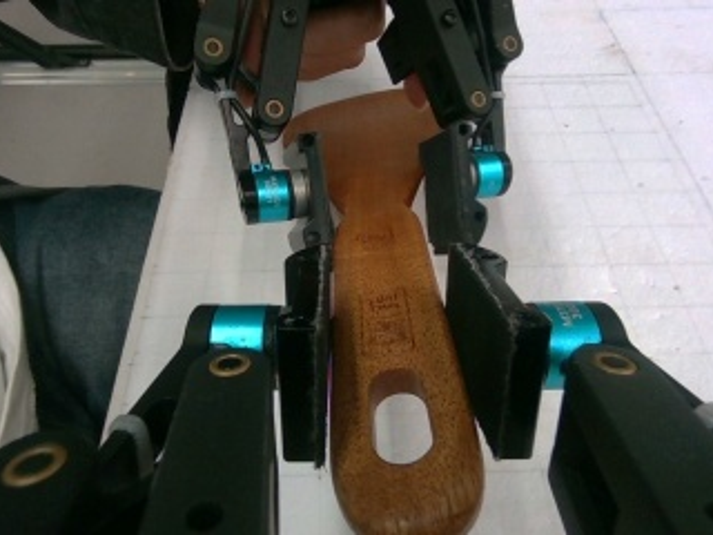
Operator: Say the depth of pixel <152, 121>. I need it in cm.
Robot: Its depth is about 122.3cm.
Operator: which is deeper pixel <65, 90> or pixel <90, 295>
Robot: Pixel <65, 90> is the farther one.
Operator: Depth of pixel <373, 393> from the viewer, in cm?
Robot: 8.3cm.
